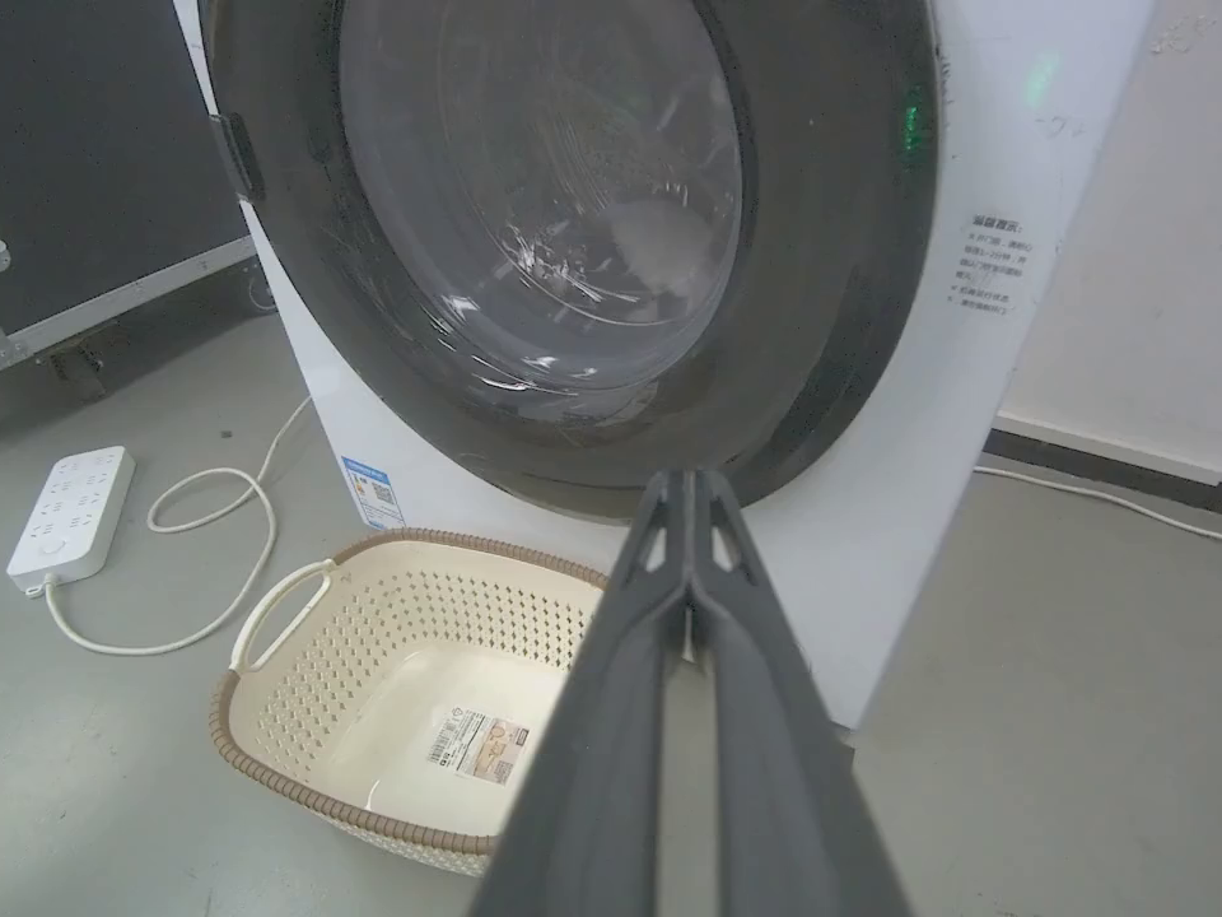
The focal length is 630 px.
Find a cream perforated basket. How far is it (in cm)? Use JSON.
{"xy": [379, 717], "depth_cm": 60.1}
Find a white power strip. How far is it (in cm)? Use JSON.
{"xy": [63, 545], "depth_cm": 72.9}
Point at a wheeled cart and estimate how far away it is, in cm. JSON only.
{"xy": [51, 212], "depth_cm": 84.4}
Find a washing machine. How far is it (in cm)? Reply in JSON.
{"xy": [662, 227], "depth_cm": 41.0}
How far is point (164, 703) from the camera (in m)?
0.612
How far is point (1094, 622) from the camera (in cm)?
70.6
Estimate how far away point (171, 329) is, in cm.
122.9
